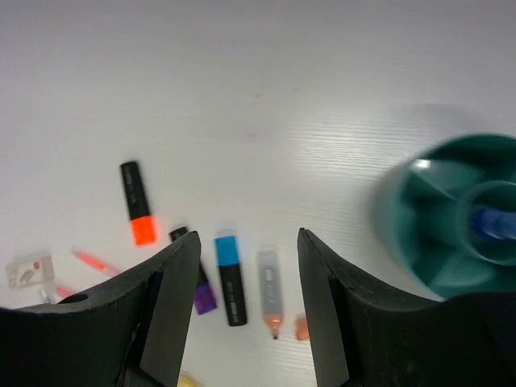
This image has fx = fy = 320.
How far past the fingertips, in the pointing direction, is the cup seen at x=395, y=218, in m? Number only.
0.118

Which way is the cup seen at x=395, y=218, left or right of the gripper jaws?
right

